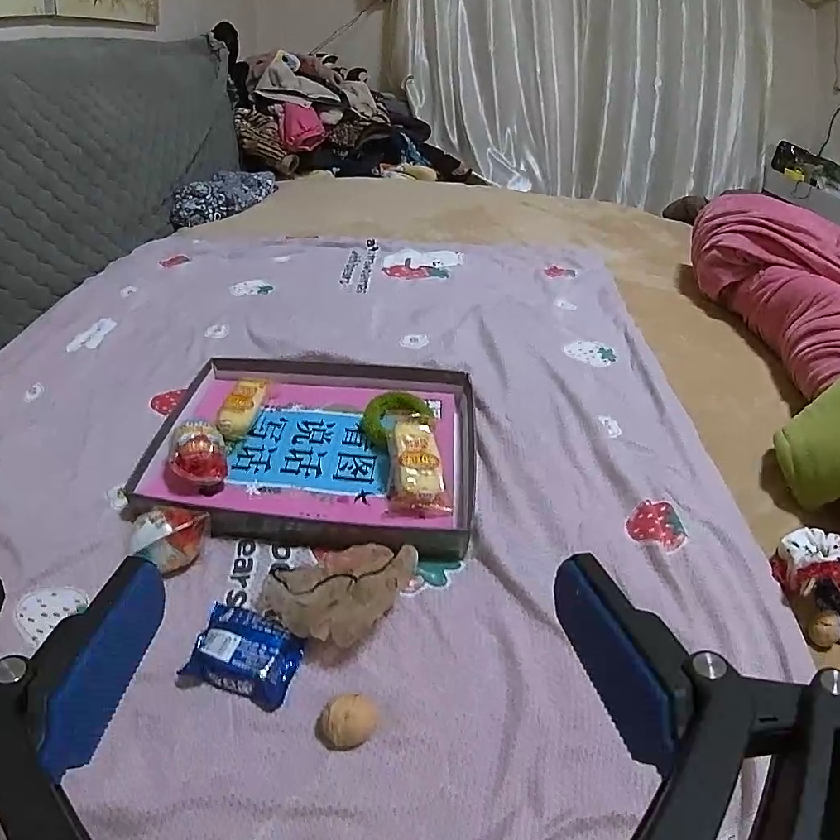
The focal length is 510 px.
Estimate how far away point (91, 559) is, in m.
0.38
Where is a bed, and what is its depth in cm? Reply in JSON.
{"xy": [534, 791], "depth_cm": 22.9}
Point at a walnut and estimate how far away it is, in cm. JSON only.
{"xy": [348, 721], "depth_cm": 25.6}
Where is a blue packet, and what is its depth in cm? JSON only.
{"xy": [242, 655], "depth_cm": 29.6}
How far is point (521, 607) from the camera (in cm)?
34.3
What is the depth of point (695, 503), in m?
0.41
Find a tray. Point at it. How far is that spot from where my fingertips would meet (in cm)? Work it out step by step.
Where the fingertips would meet: at (367, 557), depth ~ 12.9 cm
Tray: at (463, 468), depth ~ 46.8 cm
Forward = object depth - fingertip depth = 46.8 - 12.9 = 33.9 cm
Right of the fingertips ~ 9.3 cm
Down from the fingertips ~ 1.1 cm
Distance = sqrt(forward**2 + right**2 + down**2) = sqrt(33.9**2 + 9.3**2 + 1.1**2) = 35.2 cm
